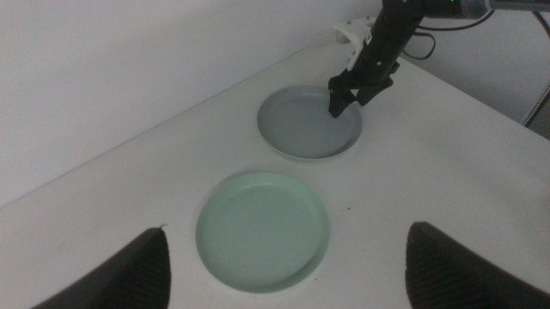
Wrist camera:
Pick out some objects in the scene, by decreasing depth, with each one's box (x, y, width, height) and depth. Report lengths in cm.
gray plate: [257, 86, 105, 73]; 72.9 cm
light green plate: [196, 173, 133, 120]; 56.7 cm

